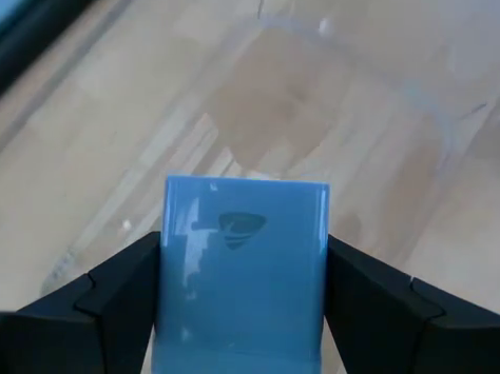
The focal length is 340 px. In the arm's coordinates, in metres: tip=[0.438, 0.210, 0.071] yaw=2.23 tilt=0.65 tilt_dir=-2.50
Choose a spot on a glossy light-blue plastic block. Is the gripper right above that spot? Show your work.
Glossy light-blue plastic block: at (244, 270)
Spot straight below the gripper: (236, 247)
Offset right in the picture ≈ 0.001 m
Offset up in the picture ≈ -0.008 m
Picture right, in the arm's axes = (cos(yaw), sin(yaw)) = (cos(2.23), sin(2.23)) = (-0.612, 0.790)
Picture up, in the arm's axes = (-sin(yaw), cos(yaw)) = (-0.790, -0.612)
Move = offset right * picture right + offset up * picture up = 0.001 * (-0.612, 0.790) + (-0.008) * (-0.790, -0.612) = (0.006, 0.006) m
Goal = tip + move = (0.438, 0.210) + (0.006, 0.006) = (0.444, 0.216) m
Distance to move = sqrt(0.006^2 + 0.006^2) = 0.008 m
Lined up (within 0.02 m)? 0.008 < 0.02, so yes
